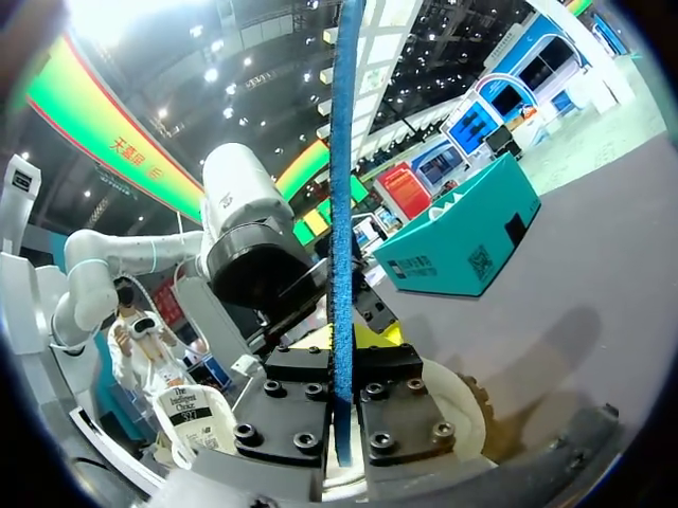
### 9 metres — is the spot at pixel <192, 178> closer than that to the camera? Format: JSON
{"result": true}

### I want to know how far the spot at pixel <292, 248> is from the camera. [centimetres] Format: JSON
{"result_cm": 18.4}

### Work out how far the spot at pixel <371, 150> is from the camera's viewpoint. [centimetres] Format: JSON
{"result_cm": 823.4}

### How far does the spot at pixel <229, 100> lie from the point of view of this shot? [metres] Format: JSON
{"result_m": 4.429}

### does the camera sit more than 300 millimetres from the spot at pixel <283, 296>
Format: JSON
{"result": false}

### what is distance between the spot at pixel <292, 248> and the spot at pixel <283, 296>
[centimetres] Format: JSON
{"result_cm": 4.6}

